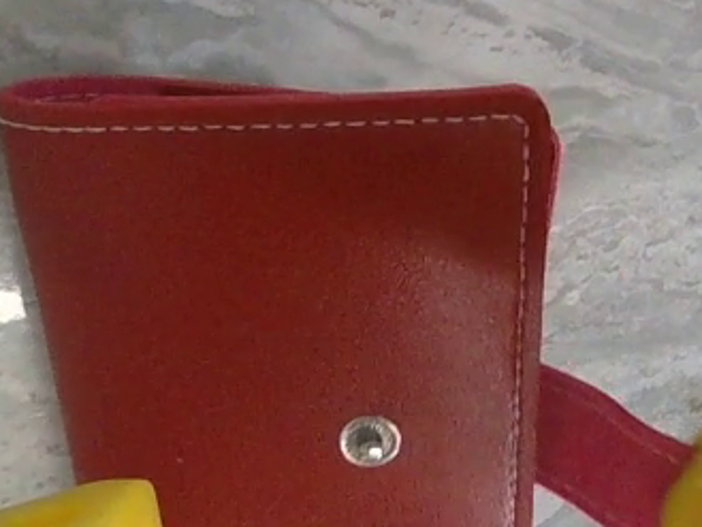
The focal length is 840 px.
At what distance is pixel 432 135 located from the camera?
0.105 meters

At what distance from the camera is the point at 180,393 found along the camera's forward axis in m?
0.125

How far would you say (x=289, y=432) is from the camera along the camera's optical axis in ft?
0.415

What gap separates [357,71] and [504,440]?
6.8 cm

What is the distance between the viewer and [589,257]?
0.676 feet

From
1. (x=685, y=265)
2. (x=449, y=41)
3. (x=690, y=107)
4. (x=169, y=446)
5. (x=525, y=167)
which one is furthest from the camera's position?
(x=685, y=265)

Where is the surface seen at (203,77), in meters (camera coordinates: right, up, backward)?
(-0.023, 0.030, -0.134)

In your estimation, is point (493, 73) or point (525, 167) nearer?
point (525, 167)

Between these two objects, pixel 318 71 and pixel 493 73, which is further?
pixel 493 73

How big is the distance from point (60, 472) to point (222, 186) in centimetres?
7.0

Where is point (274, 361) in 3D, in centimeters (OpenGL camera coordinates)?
(-1.1, -1.4, -12.1)

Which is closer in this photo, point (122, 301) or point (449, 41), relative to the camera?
point (122, 301)

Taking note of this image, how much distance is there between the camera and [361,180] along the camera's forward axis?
0.108 metres

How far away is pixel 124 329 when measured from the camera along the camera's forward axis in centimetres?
12.1

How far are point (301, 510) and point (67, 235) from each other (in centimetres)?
5.5

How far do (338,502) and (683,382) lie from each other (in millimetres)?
165

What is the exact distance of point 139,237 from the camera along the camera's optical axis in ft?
0.377

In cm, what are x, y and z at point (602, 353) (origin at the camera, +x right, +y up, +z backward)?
(6.9, -2.5, -22.7)

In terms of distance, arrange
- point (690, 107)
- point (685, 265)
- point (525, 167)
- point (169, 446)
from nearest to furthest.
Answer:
point (525, 167), point (169, 446), point (690, 107), point (685, 265)

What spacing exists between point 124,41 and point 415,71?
55 mm

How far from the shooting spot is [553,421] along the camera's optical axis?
0.419ft

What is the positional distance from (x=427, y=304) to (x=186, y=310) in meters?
0.034

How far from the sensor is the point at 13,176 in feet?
0.382
